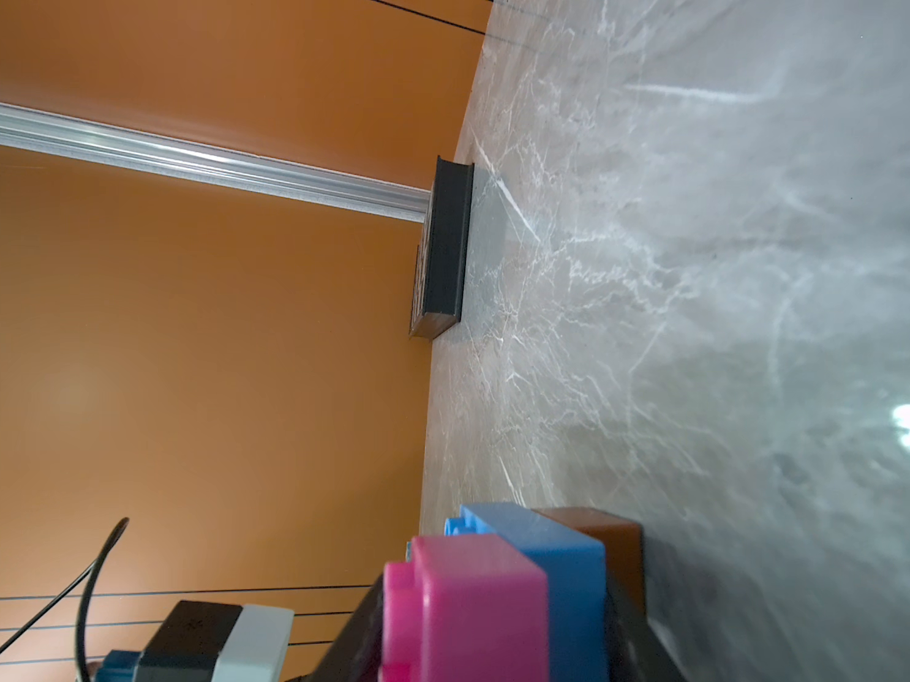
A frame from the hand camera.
In the photo, which way is away from the light-blue brick at [564, 573] for the gripper, vertically speaking?
Options: up | down

down

For the pink brick at [470, 635] to reach the orange brick at [625, 559], which depth direction relative to the camera is needed: farther or closer?
Options: farther | closer

farther

To avoid a collision with the orange brick at [625, 559], should the gripper sidestep left or right?
Options: right | left

left

Horizontal direction for moving the orange brick at [625, 559] to the pink brick at [470, 635]? (left/right)
Options: left | right

left

